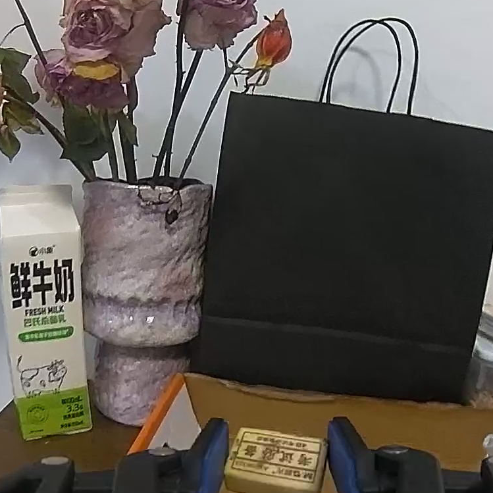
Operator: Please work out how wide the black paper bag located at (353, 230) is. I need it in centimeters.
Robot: 25.0 cm
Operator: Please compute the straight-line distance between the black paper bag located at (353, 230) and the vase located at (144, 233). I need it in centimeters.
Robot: 17.9 cm
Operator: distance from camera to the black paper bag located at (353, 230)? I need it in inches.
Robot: 16.5 in
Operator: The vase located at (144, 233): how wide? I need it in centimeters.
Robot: 11.0 cm
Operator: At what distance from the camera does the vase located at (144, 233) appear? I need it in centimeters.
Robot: 40.6 cm
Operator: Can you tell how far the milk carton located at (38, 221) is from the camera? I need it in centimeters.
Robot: 38.2 cm
